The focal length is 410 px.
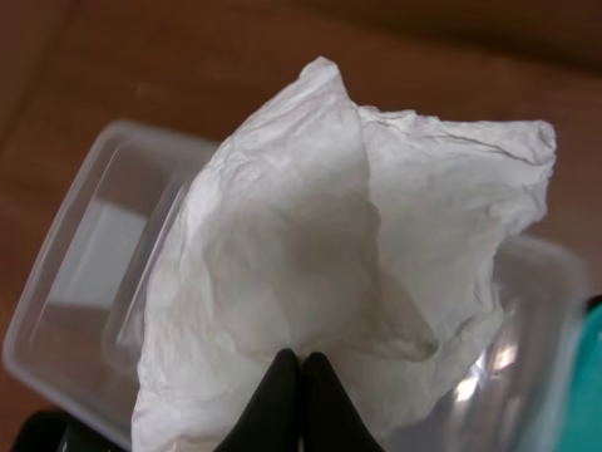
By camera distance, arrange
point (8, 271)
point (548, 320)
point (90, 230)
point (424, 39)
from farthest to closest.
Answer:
1. point (8, 271)
2. point (424, 39)
3. point (90, 230)
4. point (548, 320)

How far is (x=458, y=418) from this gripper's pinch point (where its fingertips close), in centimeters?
23.6

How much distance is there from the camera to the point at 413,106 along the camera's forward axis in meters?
0.35

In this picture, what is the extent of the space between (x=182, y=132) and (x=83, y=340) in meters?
0.21

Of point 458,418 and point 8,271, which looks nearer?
point 458,418

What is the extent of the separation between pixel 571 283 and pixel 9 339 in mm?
343

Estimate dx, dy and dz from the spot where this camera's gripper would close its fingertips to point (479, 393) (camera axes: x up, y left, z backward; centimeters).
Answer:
(-8.2, -12.5, -18.5)

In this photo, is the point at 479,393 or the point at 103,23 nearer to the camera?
the point at 479,393

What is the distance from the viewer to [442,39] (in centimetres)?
35.5

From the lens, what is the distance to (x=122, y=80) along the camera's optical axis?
0.45 meters

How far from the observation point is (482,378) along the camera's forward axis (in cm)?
28.2

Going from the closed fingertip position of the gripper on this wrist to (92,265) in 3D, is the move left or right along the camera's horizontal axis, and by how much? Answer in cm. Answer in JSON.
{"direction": "left", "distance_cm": 16.3}

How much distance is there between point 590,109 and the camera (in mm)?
307

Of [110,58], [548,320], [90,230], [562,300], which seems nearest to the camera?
[562,300]

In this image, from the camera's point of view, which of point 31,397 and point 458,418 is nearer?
point 458,418

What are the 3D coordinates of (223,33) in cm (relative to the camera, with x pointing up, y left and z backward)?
(20.1, 8.1, -42.6)

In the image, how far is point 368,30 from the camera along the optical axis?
37.8cm

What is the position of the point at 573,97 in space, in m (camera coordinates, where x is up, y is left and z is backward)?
(0.100, -0.211, -0.312)

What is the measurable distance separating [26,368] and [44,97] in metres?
0.34

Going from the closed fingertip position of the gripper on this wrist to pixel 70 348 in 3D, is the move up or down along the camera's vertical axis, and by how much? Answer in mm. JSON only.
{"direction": "down", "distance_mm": 66}

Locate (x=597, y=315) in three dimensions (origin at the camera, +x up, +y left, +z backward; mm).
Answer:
(-59, -195, -264)

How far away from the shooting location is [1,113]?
19.14 inches

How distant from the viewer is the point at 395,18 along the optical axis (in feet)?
1.22

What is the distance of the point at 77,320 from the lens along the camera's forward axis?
326mm

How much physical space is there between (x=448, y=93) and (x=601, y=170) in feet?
0.42

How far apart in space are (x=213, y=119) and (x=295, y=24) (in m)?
0.12
